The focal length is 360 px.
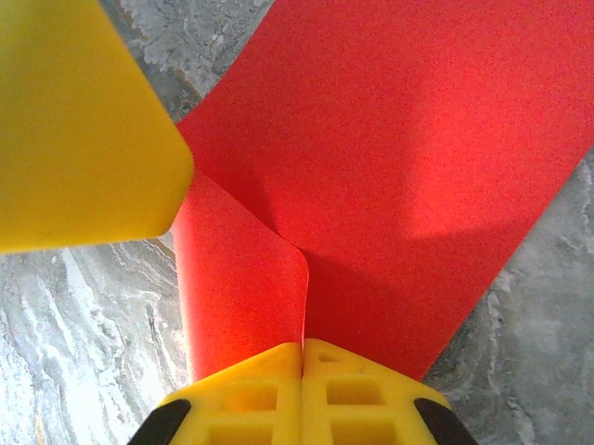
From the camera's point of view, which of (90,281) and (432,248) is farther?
(90,281)

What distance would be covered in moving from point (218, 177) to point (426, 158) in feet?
0.20

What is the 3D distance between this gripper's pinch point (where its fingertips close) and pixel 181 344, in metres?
0.04

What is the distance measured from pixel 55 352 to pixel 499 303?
0.14 meters

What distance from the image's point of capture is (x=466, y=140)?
0.09 meters

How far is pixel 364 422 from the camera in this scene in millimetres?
58

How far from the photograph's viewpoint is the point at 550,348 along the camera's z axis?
81mm

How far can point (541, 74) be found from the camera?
3.45 inches

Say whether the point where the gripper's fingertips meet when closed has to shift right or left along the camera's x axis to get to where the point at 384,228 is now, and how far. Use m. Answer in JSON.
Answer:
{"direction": "right", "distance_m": 0.021}

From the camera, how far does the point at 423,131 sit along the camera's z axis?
0.309 ft

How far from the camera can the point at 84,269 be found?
0.12m

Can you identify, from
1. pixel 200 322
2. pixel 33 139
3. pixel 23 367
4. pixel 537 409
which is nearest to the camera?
pixel 33 139

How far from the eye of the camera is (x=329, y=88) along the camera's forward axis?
4.12 inches

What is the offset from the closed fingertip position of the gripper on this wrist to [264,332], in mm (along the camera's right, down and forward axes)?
(-10, -6, 5)

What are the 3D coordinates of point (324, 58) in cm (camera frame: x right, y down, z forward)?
(0.8, -4.8, 10.6)

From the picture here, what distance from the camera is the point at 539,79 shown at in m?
0.09

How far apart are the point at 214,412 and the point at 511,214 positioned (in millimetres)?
77

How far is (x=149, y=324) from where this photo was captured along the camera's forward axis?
0.373ft

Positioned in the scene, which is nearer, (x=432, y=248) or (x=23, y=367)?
(x=432, y=248)

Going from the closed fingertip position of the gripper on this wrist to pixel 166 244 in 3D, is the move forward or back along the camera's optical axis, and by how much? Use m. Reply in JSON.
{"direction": "forward", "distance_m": 0.023}

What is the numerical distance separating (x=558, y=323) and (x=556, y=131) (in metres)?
0.04

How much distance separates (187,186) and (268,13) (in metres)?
0.08

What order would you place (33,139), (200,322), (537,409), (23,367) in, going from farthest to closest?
1. (23,367)
2. (200,322)
3. (537,409)
4. (33,139)

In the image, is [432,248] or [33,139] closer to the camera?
[33,139]

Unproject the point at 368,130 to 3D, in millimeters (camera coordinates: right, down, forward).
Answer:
(19, -25, 99)

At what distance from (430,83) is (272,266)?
6.5 centimetres

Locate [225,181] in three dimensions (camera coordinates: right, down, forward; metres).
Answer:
(-0.022, -0.013, 0.111)
